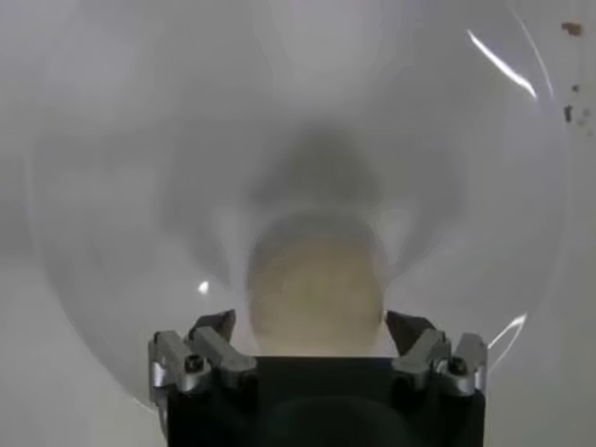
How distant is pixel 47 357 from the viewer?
243mm

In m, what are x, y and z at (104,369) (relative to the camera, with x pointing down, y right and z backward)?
(0.092, -0.122, -0.248)

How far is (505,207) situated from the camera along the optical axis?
25.2 cm

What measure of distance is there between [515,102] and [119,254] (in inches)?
10.10

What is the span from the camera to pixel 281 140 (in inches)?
9.67

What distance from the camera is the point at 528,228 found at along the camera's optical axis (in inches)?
9.81

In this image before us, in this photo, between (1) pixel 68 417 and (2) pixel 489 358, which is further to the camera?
(2) pixel 489 358

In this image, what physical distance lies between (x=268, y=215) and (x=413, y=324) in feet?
0.349

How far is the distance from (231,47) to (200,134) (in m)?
0.054

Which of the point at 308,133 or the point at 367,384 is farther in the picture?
the point at 308,133

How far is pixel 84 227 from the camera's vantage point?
23.1 centimetres

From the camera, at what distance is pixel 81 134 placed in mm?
225

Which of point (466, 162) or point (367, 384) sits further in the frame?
point (466, 162)

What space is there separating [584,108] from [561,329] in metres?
0.150

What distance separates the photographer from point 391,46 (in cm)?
24.4

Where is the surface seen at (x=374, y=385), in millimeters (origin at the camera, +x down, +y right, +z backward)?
(60, 28, -146)

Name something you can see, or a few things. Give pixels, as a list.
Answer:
- baozi [314, 286]

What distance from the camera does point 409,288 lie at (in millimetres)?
260
